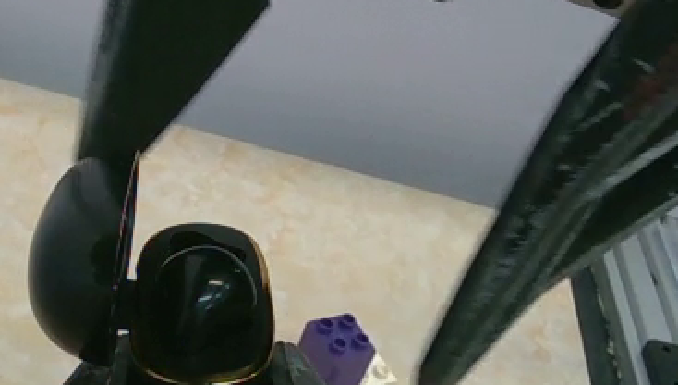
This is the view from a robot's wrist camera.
(1) In this picture, how far from the camera is the spot at column 363, row 258? Use cm. Format: JSON
Solution: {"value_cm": 68.0}
(2) Which one is less deep in the scene, the spot at column 357, row 71 or the spot at column 499, row 361? Format: JSON
Solution: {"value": "spot at column 499, row 361"}
(3) What's the distance from my viewpoint to the spot at column 673, row 141? Use cm. Format: JSON
Solution: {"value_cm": 13.5}
